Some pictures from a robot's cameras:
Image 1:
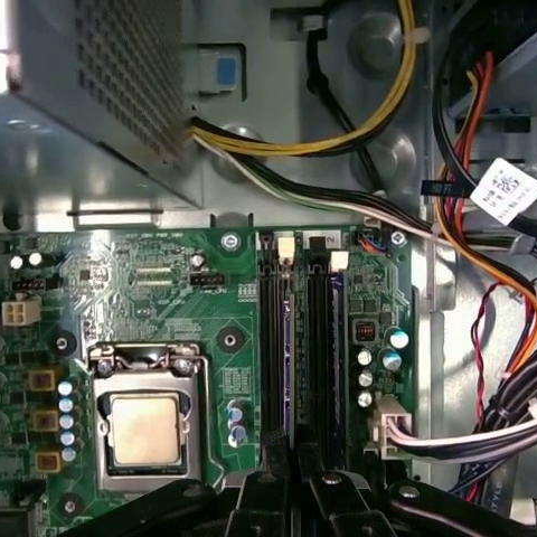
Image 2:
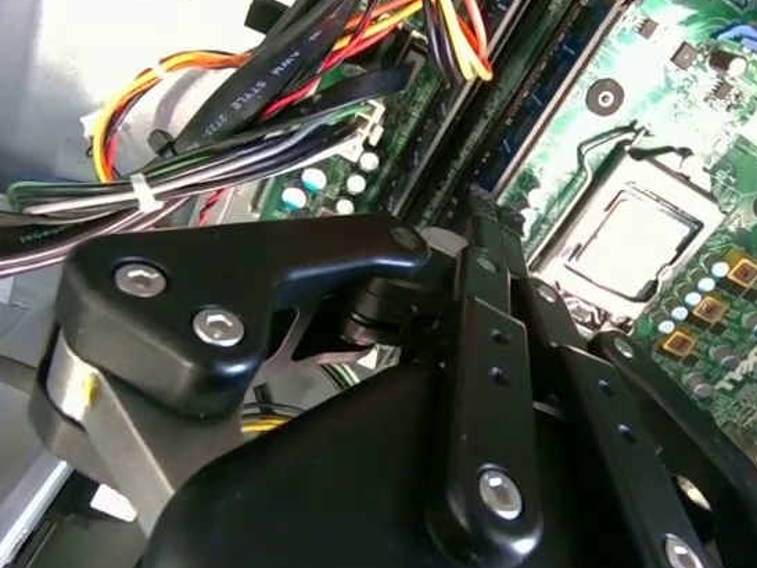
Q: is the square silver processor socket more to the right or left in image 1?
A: left
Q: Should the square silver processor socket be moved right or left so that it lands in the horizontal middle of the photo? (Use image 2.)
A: left
